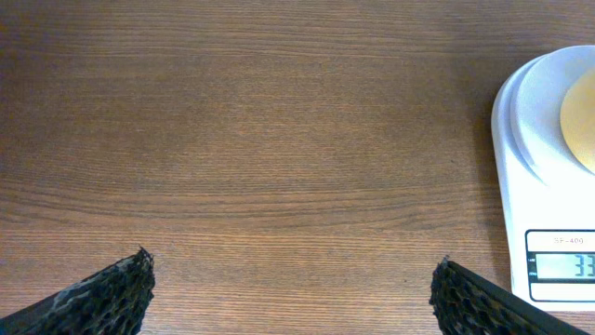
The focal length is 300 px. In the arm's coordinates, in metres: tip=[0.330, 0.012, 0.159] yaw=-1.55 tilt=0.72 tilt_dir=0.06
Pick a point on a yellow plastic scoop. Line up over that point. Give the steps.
Yellow plastic scoop: at (577, 113)
Spot straight below the gripper: (303, 259)
Gap right in the image ≈ 0.197 m
Gap up in the image ≈ 0.104 m
Image right, in the arm's axes = (cos(yaw), sin(yaw)) = (cos(-1.55), sin(-1.55)) = (0.021, -1.000)
Image up, in the arm's axes = (-sin(yaw), cos(yaw)) = (1.000, 0.021)
Move = gap right × image right + gap up × image up = 0.197 × (0.021, -1.000) + 0.104 × (1.000, 0.021) = (0.108, -0.195) m
New position = tip + move = (0.330, 0.012) + (0.108, -0.195) = (0.438, -0.183) m
Distance to move = √(0.108² + (-0.195)²) = 0.223 m
Lined up already (within 0.02 m)? 0.223 ≥ 0.02, so no
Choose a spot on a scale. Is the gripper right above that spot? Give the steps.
Scale: at (546, 178)
Spot straight below the gripper: (303, 259)
Gap right in the image ≈ 0.195 m
Gap up in the image ≈ 0.065 m
Image right, in the arm's axes = (cos(yaw), sin(yaw)) = (cos(-1.55), sin(-1.55)) = (0.021, -1.000)
Image up, in the arm's axes = (-sin(yaw), cos(yaw)) = (1.000, 0.021)
Move = gap right × image right + gap up × image up = 0.195 × (0.021, -1.000) + 0.065 × (1.000, 0.021) = (0.069, -0.194) m
New position = tip + move = (0.330, 0.012) + (0.069, -0.194) = (0.399, -0.182) m
Distance to move = √(0.069² + (-0.194)²) = 0.206 m
Lined up (within 0.02 m)? 0.206 ≥ 0.02, so no
